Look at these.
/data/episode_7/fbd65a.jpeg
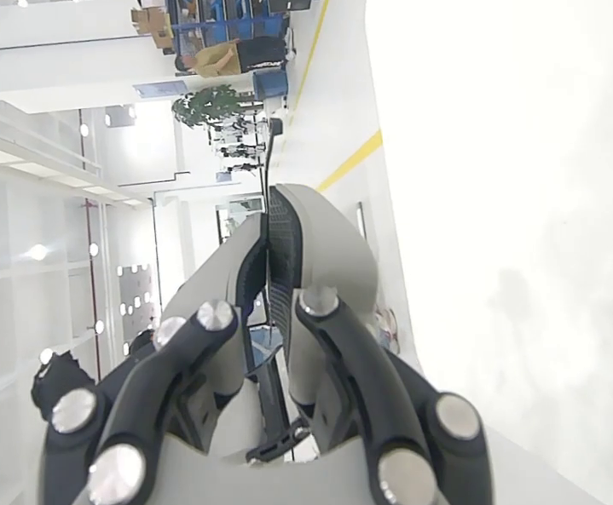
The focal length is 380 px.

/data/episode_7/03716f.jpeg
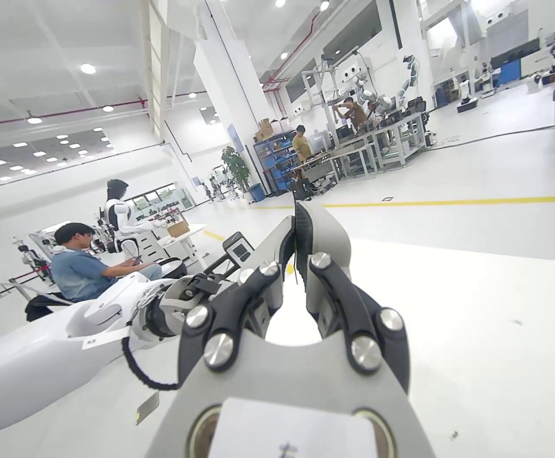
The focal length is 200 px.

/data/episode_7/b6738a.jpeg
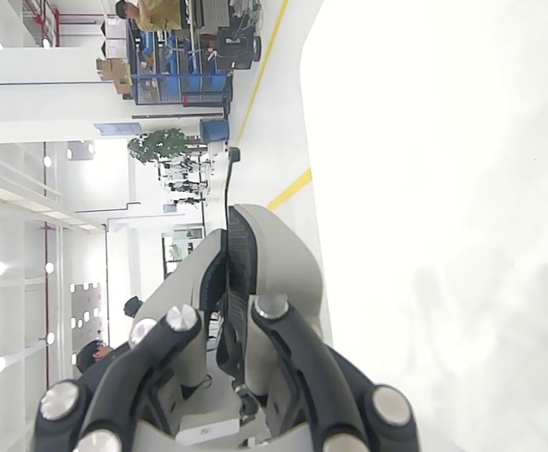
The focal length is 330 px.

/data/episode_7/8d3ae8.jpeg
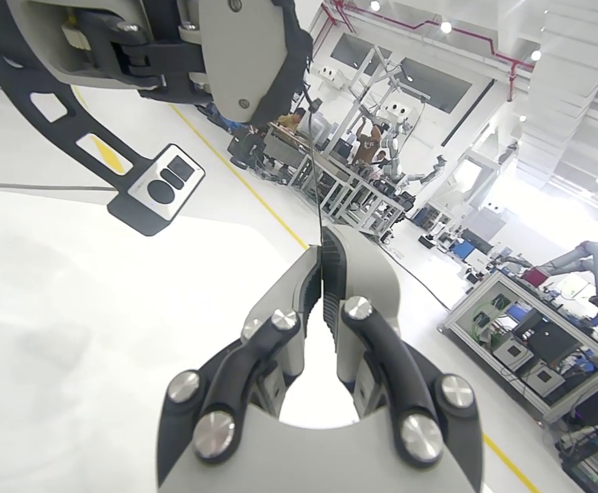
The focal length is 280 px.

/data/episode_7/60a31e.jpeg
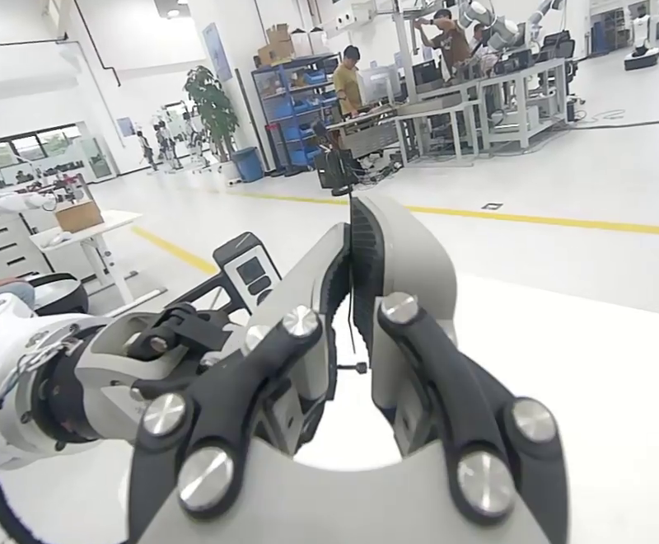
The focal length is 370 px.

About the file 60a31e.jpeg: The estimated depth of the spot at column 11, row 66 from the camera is 5.85m.
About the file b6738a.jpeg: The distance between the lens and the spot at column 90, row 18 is 6.08m.
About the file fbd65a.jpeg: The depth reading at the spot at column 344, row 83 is 2.97m.
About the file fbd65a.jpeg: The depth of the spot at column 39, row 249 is 6.05m.
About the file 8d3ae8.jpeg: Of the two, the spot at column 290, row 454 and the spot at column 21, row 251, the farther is the spot at column 21, row 251.
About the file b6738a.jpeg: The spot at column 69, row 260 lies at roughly 6.79m from the camera.
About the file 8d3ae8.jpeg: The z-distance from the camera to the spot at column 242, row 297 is 0.53m.
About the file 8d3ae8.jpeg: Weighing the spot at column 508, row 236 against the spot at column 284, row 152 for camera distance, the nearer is the spot at column 284, row 152.
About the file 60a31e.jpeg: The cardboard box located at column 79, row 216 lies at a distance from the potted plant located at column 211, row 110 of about 3.41m.
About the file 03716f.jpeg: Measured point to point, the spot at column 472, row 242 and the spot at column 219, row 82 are 5.65m apart.
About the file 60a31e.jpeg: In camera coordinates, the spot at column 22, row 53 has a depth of 5.89m.
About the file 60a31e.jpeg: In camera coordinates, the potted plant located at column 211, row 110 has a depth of 5.33m.
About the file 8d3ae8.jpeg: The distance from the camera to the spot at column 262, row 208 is 3.09m.
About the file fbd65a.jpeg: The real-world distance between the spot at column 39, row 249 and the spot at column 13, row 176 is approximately 1.30m.
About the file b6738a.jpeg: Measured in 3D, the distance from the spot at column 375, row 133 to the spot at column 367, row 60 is 0.09m.
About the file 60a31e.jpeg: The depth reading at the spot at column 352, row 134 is 4.01m.
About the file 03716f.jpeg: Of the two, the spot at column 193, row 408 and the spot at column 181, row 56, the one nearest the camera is the spot at column 193, row 408.
